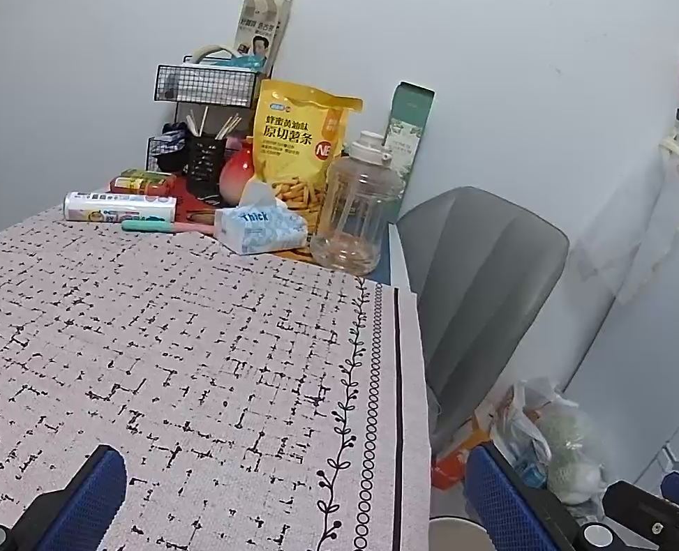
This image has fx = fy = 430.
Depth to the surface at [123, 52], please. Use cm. The distance between the lens and the surface at [123, 52] is 103.0 cm.
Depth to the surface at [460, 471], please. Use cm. The distance between the lens and the surface at [460, 471] is 121.4 cm.
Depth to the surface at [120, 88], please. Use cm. The distance between the lens and the surface at [120, 88] is 107.4 cm.
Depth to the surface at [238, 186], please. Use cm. The distance between the lens and the surface at [238, 186] is 86.0 cm.
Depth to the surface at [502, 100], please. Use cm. The distance between the lens and the surface at [502, 100] is 100.5 cm.
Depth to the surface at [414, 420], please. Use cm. The distance between the lens and the surface at [414, 420] is 42.4 cm.
